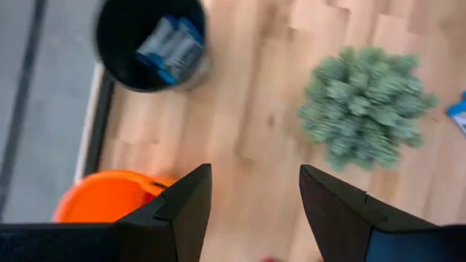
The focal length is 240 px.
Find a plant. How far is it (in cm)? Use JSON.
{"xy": [368, 102], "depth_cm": 24.2}
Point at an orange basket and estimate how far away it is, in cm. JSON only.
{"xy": [113, 191], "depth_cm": 33.1}
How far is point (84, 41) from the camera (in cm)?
130.7
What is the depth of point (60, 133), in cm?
133.7
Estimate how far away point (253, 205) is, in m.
0.390
